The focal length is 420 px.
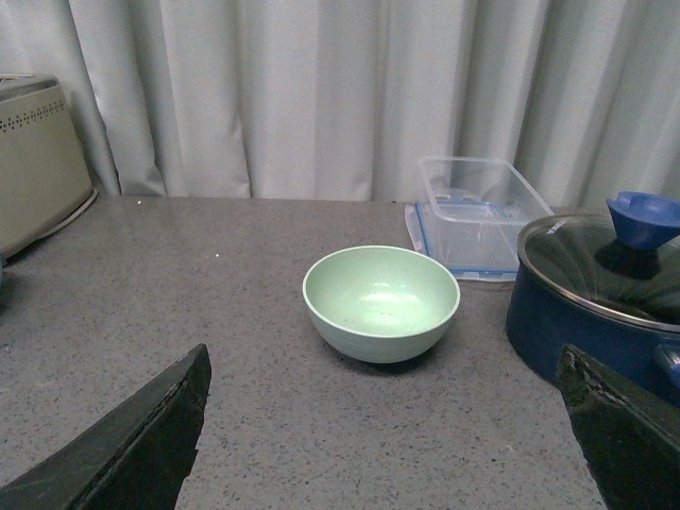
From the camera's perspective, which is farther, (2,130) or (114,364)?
(2,130)

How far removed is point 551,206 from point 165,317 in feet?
2.036

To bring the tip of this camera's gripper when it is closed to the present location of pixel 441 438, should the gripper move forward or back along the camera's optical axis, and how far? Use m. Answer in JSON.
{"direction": "forward", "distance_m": 0.211}

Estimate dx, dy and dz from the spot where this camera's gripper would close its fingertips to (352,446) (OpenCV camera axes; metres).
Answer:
(0.001, 0.112, 0.204)

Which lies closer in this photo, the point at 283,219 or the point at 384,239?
the point at 384,239

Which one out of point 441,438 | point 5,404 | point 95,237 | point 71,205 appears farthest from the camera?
point 71,205

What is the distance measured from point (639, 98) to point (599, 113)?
6.5 cm

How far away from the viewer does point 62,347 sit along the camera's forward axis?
0.394 meters

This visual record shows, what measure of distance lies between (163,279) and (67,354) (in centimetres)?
13.4

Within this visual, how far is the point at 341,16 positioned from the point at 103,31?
0.313m

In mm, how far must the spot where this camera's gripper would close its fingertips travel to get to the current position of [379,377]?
276

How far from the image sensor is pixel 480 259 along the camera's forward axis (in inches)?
19.57

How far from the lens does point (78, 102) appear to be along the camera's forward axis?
623 millimetres

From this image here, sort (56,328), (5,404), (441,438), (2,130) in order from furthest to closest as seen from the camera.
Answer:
(2,130)
(56,328)
(5,404)
(441,438)

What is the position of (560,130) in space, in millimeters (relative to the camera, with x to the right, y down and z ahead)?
(338, -201, 646)

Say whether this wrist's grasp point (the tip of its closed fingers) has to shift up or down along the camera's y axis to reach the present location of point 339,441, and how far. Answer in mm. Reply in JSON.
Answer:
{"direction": "down", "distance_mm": 110}

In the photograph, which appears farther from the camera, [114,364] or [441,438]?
[114,364]

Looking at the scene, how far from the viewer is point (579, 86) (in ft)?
1.986

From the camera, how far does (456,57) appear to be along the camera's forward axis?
584mm

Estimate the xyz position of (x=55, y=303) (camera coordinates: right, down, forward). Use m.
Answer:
(-0.310, 0.047, 0.456)

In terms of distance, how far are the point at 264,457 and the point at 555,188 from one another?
62.3 centimetres

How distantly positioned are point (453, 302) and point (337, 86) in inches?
14.95

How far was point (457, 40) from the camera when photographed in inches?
22.54

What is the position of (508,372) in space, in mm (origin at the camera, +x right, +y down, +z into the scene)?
(148, 99, 371)

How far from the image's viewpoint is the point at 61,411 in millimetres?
330

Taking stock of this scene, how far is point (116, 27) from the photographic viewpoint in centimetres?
55.4

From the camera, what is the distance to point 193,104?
607 mm
